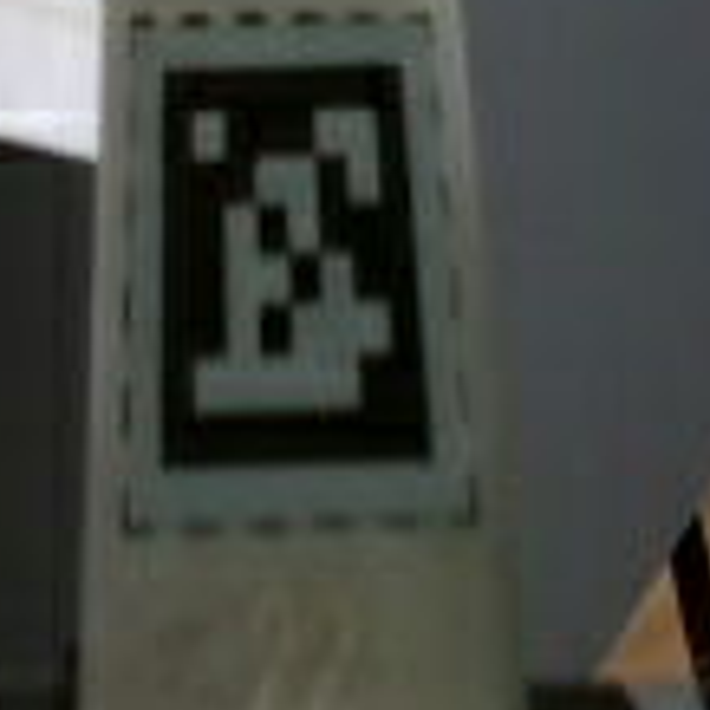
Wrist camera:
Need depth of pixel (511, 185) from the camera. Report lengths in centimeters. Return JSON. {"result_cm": 26.4}
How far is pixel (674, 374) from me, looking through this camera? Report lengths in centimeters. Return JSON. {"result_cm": 30.9}
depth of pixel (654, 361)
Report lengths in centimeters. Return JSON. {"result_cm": 30.5}
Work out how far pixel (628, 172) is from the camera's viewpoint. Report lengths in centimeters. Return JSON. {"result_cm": 26.8}
